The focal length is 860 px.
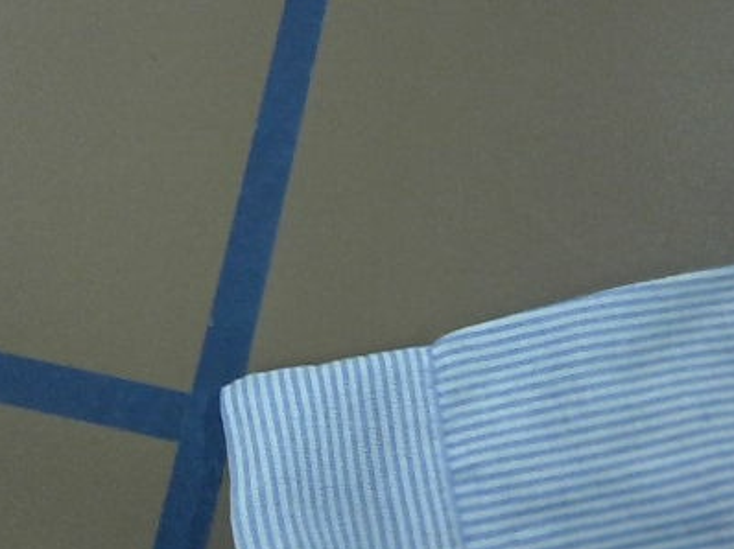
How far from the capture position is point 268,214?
0.612 ft

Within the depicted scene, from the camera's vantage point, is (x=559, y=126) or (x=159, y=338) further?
(x=559, y=126)

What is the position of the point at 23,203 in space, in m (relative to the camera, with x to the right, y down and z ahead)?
(-0.074, -0.015, 0.179)

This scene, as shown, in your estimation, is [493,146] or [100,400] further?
[493,146]

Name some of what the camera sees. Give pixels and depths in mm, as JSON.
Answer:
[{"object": "cuff", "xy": [334, 516], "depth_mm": 167}]

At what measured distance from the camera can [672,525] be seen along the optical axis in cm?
17.5

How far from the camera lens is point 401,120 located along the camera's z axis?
197mm

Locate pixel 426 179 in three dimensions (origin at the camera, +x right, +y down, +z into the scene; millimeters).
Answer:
(13, -21, 194)

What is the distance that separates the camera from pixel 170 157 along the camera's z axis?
0.187 m

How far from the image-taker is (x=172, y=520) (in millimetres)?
167

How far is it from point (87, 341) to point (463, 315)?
0.260 ft

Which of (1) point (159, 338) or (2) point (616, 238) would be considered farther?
(2) point (616, 238)

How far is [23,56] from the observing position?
0.189 metres

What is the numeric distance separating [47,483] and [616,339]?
11.9 cm

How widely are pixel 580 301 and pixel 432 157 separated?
4.5 centimetres

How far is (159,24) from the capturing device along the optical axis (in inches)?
7.70

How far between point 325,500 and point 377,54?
4.01 inches

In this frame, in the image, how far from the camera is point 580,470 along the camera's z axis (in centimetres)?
17.6
